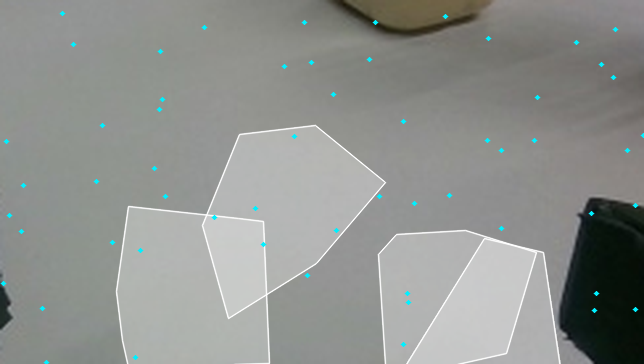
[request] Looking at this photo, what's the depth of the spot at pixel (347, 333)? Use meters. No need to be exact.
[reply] 0.18 metres
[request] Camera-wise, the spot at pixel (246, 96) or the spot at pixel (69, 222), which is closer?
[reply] the spot at pixel (69, 222)
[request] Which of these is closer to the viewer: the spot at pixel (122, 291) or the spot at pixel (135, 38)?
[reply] the spot at pixel (122, 291)
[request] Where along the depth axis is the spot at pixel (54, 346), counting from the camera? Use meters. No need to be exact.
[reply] 0.16 metres
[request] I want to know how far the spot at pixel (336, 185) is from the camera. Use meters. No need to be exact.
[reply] 0.23 metres
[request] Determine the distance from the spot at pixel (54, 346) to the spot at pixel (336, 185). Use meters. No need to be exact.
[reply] 0.12 metres
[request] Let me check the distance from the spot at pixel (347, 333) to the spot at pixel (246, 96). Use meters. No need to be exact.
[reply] 0.13 metres
